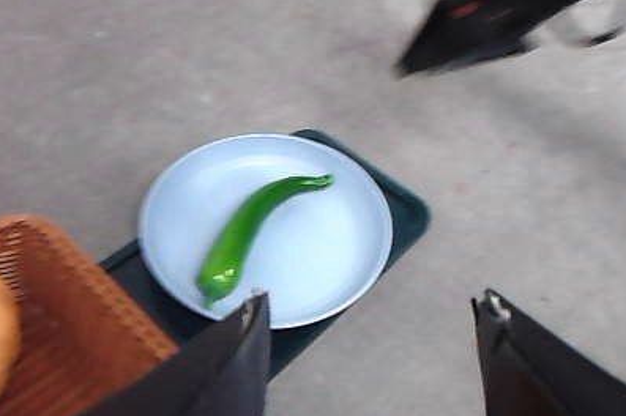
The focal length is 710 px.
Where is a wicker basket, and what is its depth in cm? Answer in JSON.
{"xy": [89, 342], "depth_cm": 49.5}
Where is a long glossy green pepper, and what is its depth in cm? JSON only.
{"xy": [218, 276], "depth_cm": 54.7}
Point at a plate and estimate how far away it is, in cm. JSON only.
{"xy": [320, 248], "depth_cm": 60.3}
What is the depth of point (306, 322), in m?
0.54
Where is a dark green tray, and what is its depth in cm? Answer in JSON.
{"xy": [412, 216], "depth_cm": 64.2}
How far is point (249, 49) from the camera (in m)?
0.78
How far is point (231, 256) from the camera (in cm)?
56.2
